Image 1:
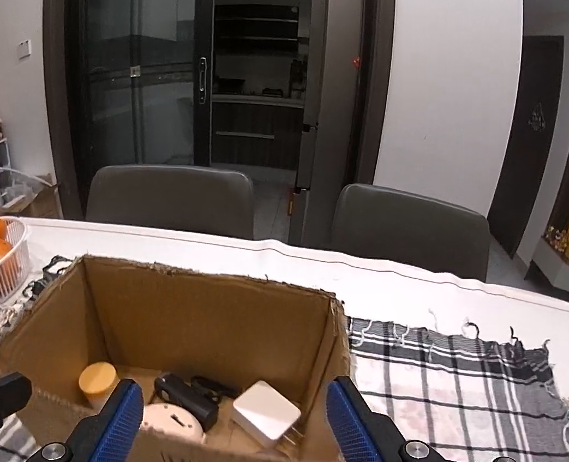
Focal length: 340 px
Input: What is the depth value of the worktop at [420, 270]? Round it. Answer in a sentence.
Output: The worktop at [420, 270] appears at a camera distance of 61 cm.
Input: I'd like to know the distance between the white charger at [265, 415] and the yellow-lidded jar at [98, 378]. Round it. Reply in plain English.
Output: Straight-line distance, the white charger at [265, 415] to the yellow-lidded jar at [98, 378]: 16 cm.
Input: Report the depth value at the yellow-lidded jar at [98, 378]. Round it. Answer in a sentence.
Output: Along the camera's viewing axis, the yellow-lidded jar at [98, 378] is 25 cm out.
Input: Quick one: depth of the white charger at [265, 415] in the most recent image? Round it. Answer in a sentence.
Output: Along the camera's viewing axis, the white charger at [265, 415] in the most recent image is 27 cm out.
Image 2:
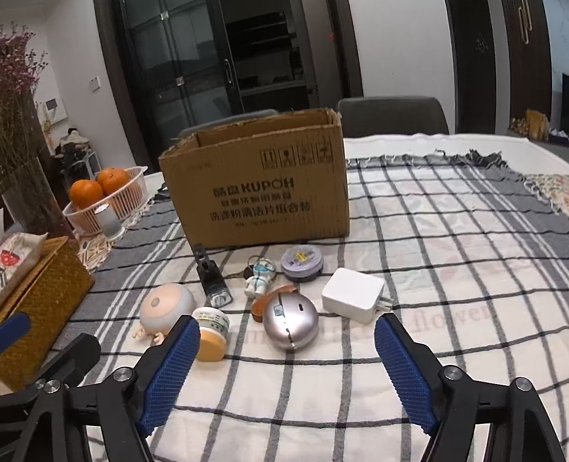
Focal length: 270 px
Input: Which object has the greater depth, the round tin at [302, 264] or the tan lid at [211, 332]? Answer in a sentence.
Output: Ranking the round tin at [302, 264] and the tan lid at [211, 332] by depth, the farther comes out as the round tin.
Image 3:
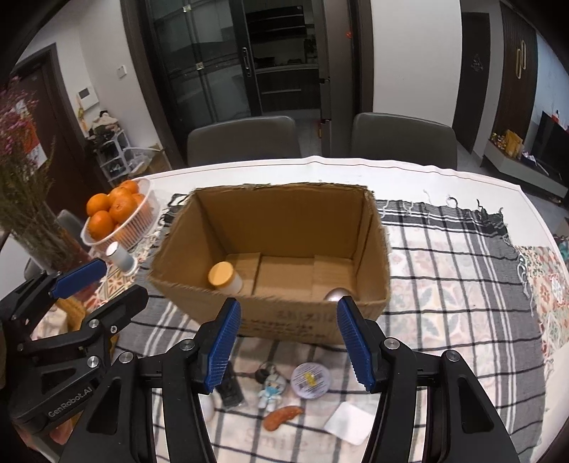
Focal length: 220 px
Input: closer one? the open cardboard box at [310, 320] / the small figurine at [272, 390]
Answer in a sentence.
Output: Between the open cardboard box at [310, 320] and the small figurine at [272, 390], the lens is nearest to the open cardboard box.
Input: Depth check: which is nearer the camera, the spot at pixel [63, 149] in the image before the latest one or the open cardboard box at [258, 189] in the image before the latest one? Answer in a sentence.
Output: In the comparison between the spot at pixel [63, 149] in the image before the latest one and the open cardboard box at [258, 189] in the image before the latest one, the closer to the camera is the open cardboard box at [258, 189] in the image before the latest one.
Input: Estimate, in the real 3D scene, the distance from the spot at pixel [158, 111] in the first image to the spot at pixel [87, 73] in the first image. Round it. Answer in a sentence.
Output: The actual distance between the spot at pixel [158, 111] in the first image and the spot at pixel [87, 73] in the first image is close to 46 cm.
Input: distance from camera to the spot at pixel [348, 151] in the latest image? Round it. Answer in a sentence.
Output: The spot at pixel [348, 151] in the latest image has a depth from the camera of 159 cm.
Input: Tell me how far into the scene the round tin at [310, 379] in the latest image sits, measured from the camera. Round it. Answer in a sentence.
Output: The camera sees the round tin at [310, 379] in the latest image at a depth of 23 cm.
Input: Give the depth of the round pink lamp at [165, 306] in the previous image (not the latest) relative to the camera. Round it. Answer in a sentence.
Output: Measured from the camera, the round pink lamp at [165, 306] in the previous image (not the latest) is 27 cm away.
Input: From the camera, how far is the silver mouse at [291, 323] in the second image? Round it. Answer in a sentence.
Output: From where the picture was taken, the silver mouse at [291, 323] in the second image is about 23 cm away.
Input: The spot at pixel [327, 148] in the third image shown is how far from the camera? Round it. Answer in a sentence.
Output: The photo places the spot at pixel [327, 148] in the third image shown at a depth of 163 cm.
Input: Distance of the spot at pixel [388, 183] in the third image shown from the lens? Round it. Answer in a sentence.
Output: Measured from the camera, the spot at pixel [388, 183] in the third image shown is 48 cm away.
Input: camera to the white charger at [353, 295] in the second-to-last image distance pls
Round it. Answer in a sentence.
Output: The estimated depth of the white charger at [353, 295] in the second-to-last image from the camera is 25 cm.
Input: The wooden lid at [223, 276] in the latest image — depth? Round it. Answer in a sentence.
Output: The wooden lid at [223, 276] in the latest image sits 30 cm from the camera.
